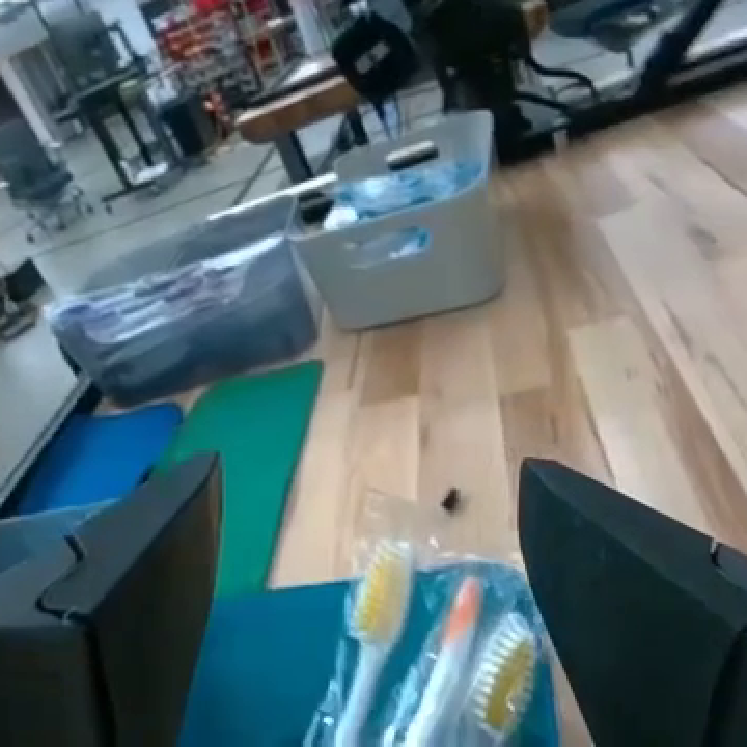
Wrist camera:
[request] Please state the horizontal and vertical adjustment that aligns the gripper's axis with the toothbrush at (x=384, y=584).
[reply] right by 10 millimeters, down by 65 millimeters
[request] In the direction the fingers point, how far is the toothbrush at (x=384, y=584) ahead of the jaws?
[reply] 64 millimeters
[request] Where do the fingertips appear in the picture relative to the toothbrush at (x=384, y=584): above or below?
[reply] above
